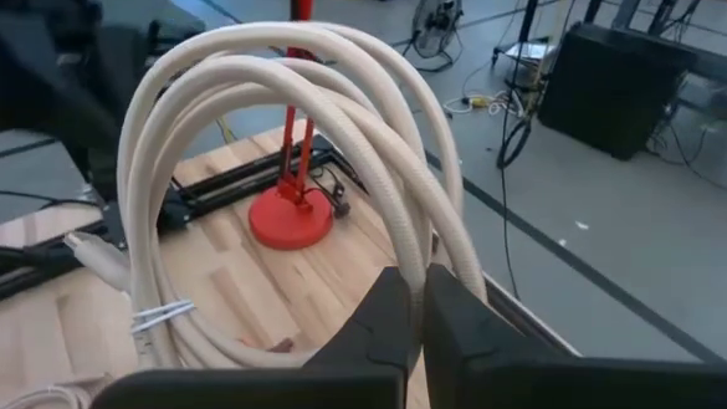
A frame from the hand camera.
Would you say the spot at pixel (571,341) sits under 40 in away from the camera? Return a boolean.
false
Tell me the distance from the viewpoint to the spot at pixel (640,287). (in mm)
Roughly 1656 mm.
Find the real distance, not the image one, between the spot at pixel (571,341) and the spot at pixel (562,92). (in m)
About 1.574 m.
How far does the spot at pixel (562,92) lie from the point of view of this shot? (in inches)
Around 95.3 in.
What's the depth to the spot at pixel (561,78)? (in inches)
Roughly 94.1 in from the viewpoint.
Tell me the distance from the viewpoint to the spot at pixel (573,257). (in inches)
Close to 69.7 in.
